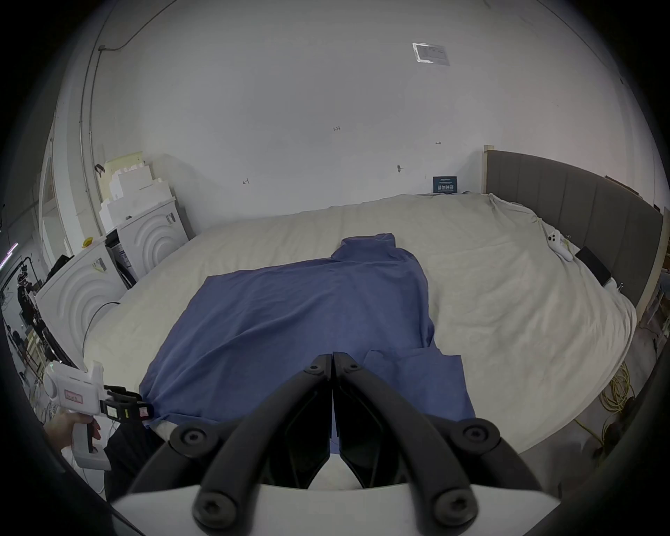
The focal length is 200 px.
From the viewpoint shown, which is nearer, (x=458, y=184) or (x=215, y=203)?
(x=458, y=184)

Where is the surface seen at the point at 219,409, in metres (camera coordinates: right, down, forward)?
(-0.187, 0.227, 0.231)

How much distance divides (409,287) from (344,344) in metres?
0.194

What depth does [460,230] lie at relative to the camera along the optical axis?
60.3cm

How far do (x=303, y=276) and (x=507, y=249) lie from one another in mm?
617

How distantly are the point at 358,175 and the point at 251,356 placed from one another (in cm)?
111.5

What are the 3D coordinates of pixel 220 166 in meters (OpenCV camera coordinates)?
(-0.787, -0.698, 1.099)

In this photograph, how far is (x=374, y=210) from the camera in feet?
3.032

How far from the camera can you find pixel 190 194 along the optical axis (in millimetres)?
1207

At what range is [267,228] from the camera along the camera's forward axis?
95.2 centimetres

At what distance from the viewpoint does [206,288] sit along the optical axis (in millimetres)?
543

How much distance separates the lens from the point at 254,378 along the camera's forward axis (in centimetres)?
28.6

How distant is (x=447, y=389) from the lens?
0.725ft

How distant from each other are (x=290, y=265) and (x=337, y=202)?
768 mm

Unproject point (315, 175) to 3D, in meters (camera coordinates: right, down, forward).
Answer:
(-0.122, -0.571, 1.126)

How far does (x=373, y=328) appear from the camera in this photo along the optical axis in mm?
347

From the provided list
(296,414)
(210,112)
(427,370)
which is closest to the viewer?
(296,414)

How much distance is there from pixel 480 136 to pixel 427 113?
39.5 centimetres

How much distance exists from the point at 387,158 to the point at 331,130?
0.374m

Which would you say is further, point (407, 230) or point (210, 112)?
point (210, 112)

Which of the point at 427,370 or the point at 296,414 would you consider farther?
the point at 427,370

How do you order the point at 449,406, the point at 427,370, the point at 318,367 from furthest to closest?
the point at 427,370 > the point at 449,406 > the point at 318,367

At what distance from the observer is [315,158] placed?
107.3cm
